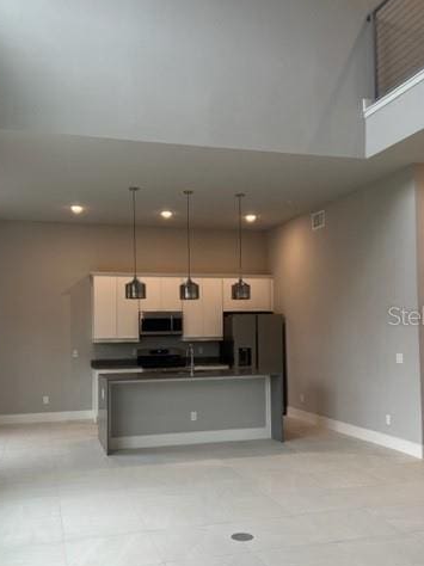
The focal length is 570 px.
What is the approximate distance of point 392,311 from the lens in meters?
6.51

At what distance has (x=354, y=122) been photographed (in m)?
5.95

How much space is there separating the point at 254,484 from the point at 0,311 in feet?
17.4

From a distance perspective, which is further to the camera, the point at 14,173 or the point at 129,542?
the point at 14,173

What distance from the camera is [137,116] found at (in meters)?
5.34

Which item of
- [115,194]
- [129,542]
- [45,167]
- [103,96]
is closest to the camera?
[129,542]

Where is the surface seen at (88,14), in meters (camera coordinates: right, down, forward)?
(-1.11, -2.42, 5.31)

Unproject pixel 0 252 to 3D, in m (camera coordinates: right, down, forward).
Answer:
(-3.21, -0.46, 8.71)

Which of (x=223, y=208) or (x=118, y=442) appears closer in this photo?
(x=118, y=442)

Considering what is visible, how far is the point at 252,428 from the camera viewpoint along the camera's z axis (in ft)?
23.0

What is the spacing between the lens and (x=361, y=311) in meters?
7.15

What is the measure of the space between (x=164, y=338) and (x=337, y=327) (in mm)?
2898

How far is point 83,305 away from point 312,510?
18.8 ft

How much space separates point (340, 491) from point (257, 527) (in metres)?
1.13

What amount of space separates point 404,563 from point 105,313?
6216 millimetres

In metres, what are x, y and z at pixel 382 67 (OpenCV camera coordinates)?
(1.83, -2.30, 6.23)

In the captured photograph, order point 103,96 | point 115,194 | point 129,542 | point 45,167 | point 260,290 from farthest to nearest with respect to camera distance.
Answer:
point 260,290 > point 115,194 > point 45,167 > point 103,96 > point 129,542

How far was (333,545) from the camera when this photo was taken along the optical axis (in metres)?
3.53

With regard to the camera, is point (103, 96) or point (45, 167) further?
point (45, 167)

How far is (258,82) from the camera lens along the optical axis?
18.7ft

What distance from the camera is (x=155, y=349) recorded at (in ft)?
29.9

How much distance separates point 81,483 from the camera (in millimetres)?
5134

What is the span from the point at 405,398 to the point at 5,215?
609 cm
